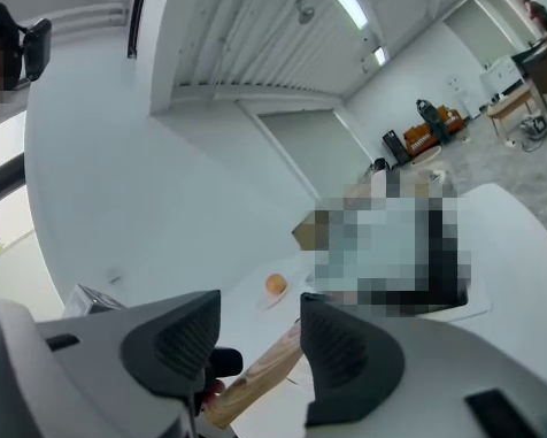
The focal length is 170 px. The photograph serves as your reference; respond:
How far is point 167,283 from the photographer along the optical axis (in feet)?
3.063

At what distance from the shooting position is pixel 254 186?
159.8 centimetres

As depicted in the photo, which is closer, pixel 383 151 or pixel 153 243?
pixel 153 243

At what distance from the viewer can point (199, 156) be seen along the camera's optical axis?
1.374 metres

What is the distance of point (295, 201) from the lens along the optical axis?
1839mm

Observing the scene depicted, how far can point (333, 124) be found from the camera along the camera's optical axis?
4.104m

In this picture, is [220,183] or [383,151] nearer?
[220,183]

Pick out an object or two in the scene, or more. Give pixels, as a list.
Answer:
- handle (255, 370)

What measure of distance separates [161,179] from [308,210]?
1.458m

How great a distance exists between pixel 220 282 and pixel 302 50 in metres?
3.176

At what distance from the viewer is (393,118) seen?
4184mm

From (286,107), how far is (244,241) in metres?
2.772

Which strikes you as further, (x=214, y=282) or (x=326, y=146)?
(x=326, y=146)

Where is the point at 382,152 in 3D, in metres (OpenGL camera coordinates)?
(3.504, 2.076, -4.865)

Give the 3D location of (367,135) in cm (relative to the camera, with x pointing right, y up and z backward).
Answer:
(304.1, 263.6, -487.0)

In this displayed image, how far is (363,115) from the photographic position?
464.6 centimetres

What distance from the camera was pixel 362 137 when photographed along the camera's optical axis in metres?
4.688

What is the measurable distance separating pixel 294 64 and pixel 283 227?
103.20 inches
